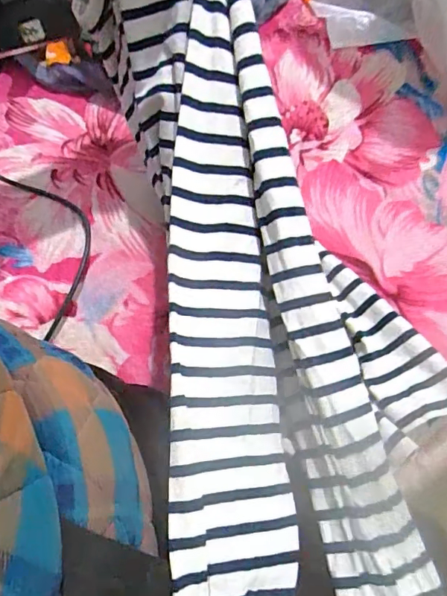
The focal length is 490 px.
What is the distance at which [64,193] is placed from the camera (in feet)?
1.725

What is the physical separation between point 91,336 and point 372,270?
0.280 meters

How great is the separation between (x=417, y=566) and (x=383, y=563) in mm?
28

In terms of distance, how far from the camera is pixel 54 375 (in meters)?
0.293

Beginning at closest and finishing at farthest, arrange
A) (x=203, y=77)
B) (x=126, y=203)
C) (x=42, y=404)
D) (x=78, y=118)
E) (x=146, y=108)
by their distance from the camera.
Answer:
(x=42, y=404), (x=203, y=77), (x=146, y=108), (x=126, y=203), (x=78, y=118)

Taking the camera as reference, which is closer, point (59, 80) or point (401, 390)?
point (401, 390)

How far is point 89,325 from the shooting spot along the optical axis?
46.9 cm

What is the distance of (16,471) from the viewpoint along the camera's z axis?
19.7 cm

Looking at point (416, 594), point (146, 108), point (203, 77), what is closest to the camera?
point (416, 594)

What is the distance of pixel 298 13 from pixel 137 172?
0.303 meters

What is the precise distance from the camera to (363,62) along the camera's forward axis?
57.4 centimetres

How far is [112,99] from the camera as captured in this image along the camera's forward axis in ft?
1.909

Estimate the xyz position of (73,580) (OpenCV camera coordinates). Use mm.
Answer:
(-71, 134, 219)

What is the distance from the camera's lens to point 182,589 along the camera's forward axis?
278mm

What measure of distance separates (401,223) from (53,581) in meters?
0.436

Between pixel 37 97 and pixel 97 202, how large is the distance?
7.74 inches

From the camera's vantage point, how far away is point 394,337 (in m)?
0.420

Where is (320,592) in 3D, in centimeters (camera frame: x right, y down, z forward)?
(6.5, 19.7, 31.3)

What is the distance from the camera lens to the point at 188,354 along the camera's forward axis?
33.7 centimetres

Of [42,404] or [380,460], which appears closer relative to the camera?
[42,404]

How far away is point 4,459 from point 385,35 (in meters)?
0.601

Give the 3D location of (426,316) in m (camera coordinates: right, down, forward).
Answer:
(0.184, 0.019, 0.449)

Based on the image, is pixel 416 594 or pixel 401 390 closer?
pixel 416 594
